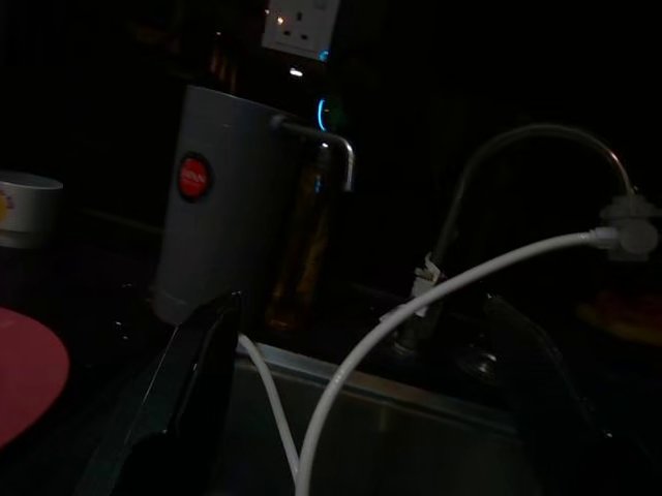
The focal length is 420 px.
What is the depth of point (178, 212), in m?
0.414
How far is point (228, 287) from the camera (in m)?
0.430
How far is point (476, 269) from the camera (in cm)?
37.9
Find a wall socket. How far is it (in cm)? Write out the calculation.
Position in the image: (300, 25)
Edge pixels: (266, 16), (332, 30)
Apparent span = sqrt((332 - 266)**2 + (30 - 16)**2) = 67 px
Actual span ~ 8.0 cm
Distance = focal length * actual span / apparent span = 420 * 8.0 / 67 = 50.1 cm
